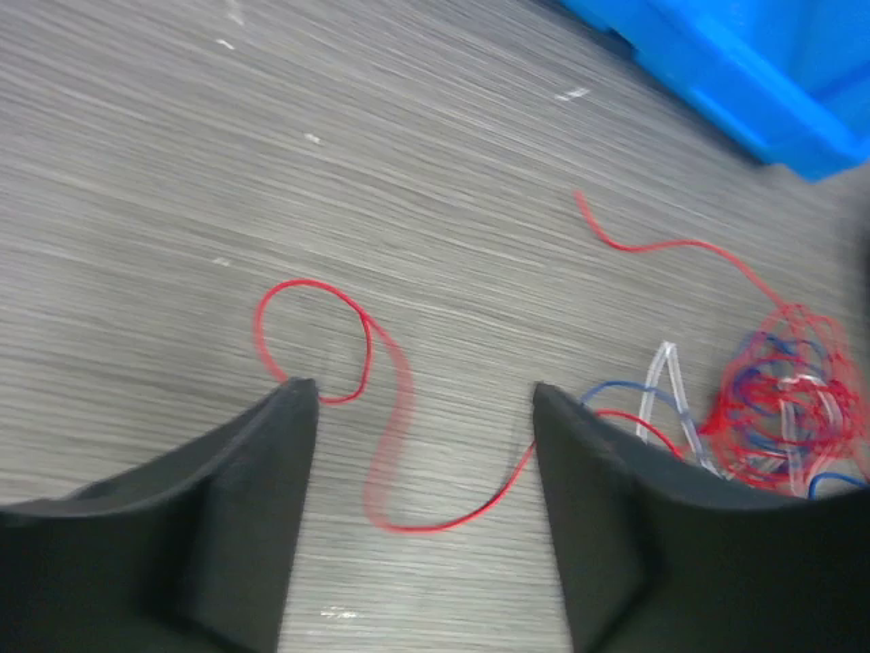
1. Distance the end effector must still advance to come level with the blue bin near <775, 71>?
around 0.215 metres
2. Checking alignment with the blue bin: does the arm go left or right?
right
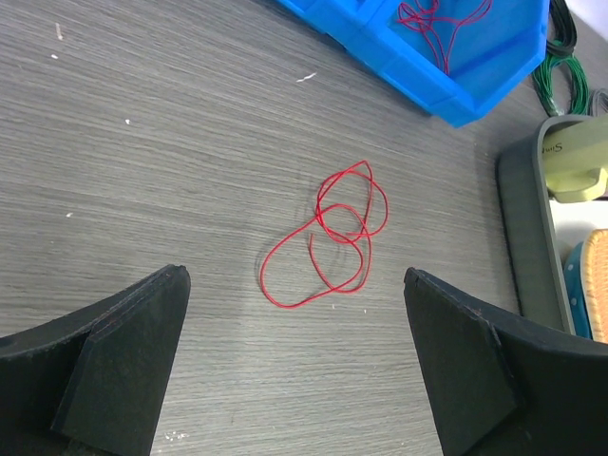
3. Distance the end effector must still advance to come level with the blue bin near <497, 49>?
around 0.287 metres
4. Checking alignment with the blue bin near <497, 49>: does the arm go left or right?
right
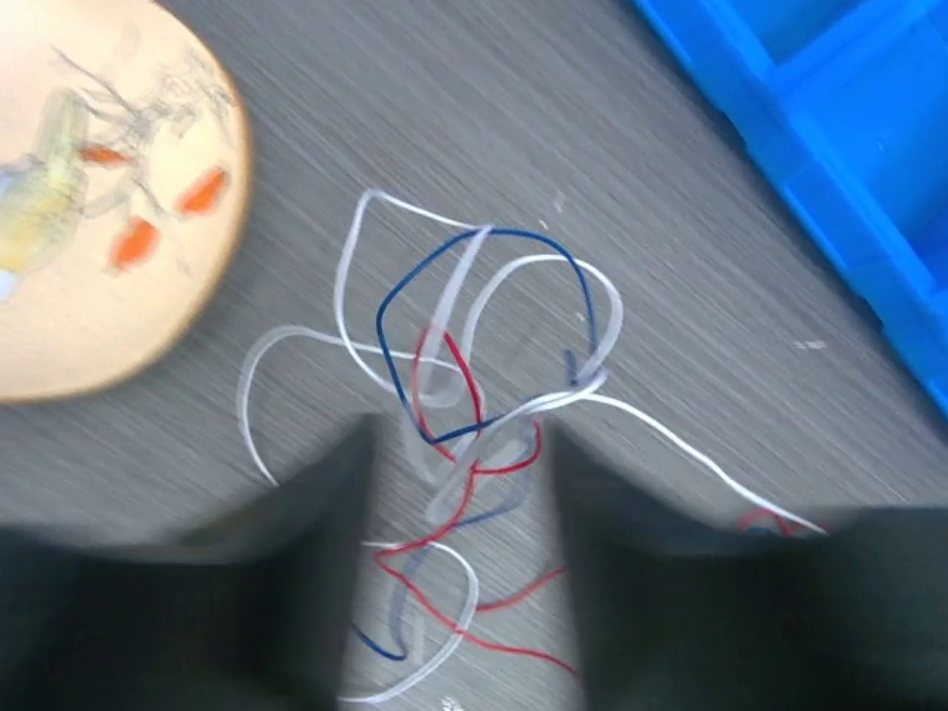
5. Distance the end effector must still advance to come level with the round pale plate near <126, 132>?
around 0.171 metres
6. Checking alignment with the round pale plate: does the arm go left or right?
left
